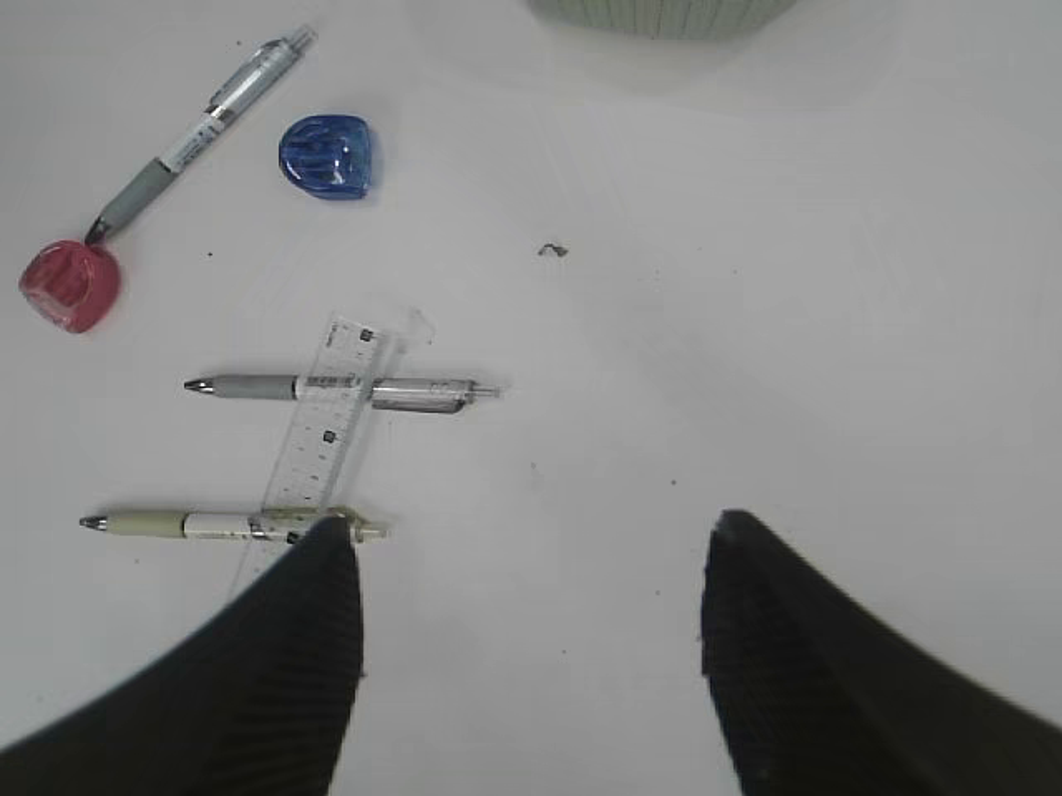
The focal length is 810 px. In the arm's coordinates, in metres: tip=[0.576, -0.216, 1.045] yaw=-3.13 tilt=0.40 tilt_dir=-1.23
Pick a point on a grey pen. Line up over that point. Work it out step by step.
Grey pen: at (274, 57)
Going straight down, the gripper lands at: (589, 391)
Offset right in the picture: about -0.149 m
Offset up in the picture: about 0.159 m
Picture right, in the arm's axes = (cos(yaw), sin(yaw)) = (cos(-3.13), sin(-3.13)) = (-1.000, -0.012)
Picture up, in the arm's axes = (-sin(yaw), cos(yaw)) = (0.012, -1.000)
Move = offset right * picture right + offset up * picture up = -0.149 * (-1.000, -0.012) + 0.159 * (0.012, -1.000) = (0.151, -0.157) m
Target = tip + move = (0.576, -0.216) + (0.151, -0.157) = (0.727, -0.373) m
Length of the move = sqrt(0.151^2 + (-0.157)^2) = 0.218 m
Lined up before moving (within 0.02 m)? 0.218 >= 0.02, so no
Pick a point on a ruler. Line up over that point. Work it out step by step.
Ruler: at (329, 407)
Going straight down, the gripper lands at: (589, 391)
Offset right in the picture: about -0.120 m
Offset up in the picture: about -0.007 m
Picture right, in the arm's axes = (cos(yaw), sin(yaw)) = (cos(-3.13), sin(-3.13)) = (-1.000, -0.012)
Picture up, in the arm's axes = (-sin(yaw), cos(yaw)) = (0.012, -1.000)
Move = offset right * picture right + offset up * picture up = -0.120 * (-1.000, -0.012) + (-0.007) * (0.012, -1.000) = (0.120, 0.008) m
Target = tip + move = (0.576, -0.216) + (0.120, 0.008) = (0.696, -0.208) m
Length of the move = sqrt(0.120^2 + 0.008^2) = 0.120 m
Lined up before moving (within 0.02 m)? 0.120 >= 0.02, so no
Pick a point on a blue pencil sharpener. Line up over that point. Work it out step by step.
Blue pencil sharpener: at (326, 150)
Going straight down, the gripper lands at: (589, 391)
Offset right in the picture: about -0.121 m
Offset up in the picture: about 0.111 m
Picture right, in the arm's axes = (cos(yaw), sin(yaw)) = (cos(-3.13), sin(-3.13)) = (-1.000, -0.012)
Picture up, in the arm's axes = (-sin(yaw), cos(yaw)) = (0.012, -1.000)
Move = offset right * picture right + offset up * picture up = -0.121 * (-1.000, -0.012) + 0.111 * (0.012, -1.000) = (0.122, -0.110) m
Target = tip + move = (0.576, -0.216) + (0.122, -0.110) = (0.698, -0.326) m
Length of the move = sqrt(0.122^2 + (-0.110)^2) = 0.164 m
Lined up before moving (within 0.02 m)? 0.164 >= 0.02, so no
